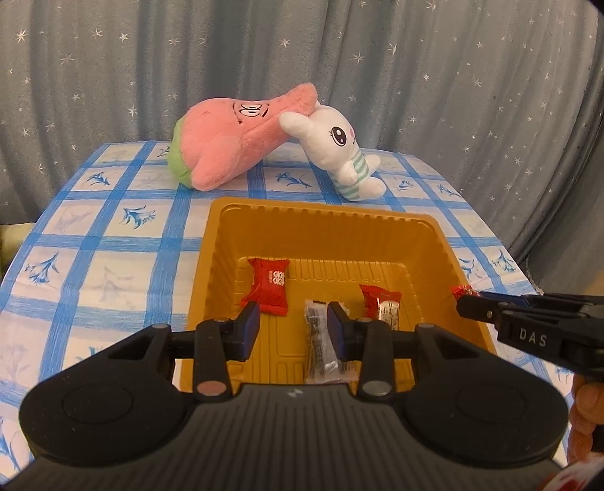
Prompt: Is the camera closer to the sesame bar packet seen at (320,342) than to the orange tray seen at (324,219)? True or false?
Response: true

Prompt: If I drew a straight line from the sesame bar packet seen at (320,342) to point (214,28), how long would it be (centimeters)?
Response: approximately 62.7 cm

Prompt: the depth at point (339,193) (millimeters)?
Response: approximately 474 mm

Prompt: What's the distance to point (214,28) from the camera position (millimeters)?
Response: approximately 470 mm

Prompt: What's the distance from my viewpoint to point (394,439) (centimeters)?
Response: approximately 4.3 cm

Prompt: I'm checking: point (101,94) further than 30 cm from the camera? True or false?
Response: true

